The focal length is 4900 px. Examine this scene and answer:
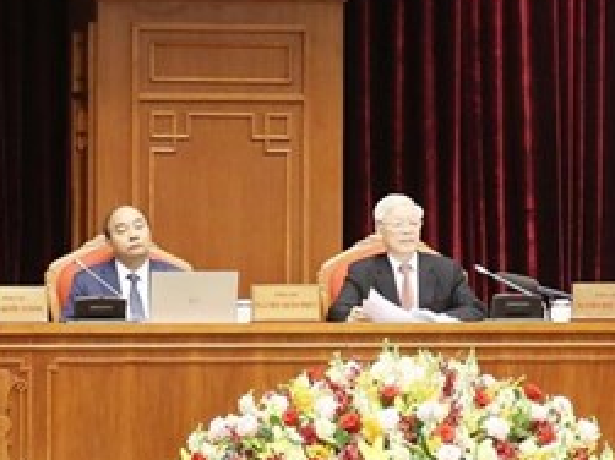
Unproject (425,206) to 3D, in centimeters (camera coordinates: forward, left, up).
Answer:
(2319, -56, 11)

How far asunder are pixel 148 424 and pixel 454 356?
1.08 m

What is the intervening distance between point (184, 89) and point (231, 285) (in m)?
3.62

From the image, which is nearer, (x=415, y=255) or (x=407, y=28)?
(x=415, y=255)

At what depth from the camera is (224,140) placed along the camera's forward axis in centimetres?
2057

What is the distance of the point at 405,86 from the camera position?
23.2 m

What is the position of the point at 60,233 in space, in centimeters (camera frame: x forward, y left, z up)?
(2269, 115, -2)

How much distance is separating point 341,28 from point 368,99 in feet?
7.54

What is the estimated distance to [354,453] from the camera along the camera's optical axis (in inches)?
519

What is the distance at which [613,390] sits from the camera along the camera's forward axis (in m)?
17.1

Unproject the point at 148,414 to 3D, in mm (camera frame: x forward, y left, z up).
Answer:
(16599, 540, -627)

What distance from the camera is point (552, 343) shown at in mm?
17022

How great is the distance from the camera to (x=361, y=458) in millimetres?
13154

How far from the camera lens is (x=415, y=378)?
13.5 m

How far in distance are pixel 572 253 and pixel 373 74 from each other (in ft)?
4.17

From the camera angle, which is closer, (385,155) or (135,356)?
(135,356)

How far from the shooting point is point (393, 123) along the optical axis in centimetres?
2317

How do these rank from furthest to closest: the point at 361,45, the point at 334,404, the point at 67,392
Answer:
the point at 361,45, the point at 67,392, the point at 334,404

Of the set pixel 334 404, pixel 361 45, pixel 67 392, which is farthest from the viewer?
pixel 361 45

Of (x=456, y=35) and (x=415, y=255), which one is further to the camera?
(x=456, y=35)

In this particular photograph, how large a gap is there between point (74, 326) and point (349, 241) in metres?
6.93

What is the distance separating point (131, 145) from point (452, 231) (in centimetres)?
310

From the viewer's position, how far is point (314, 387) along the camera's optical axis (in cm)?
1363
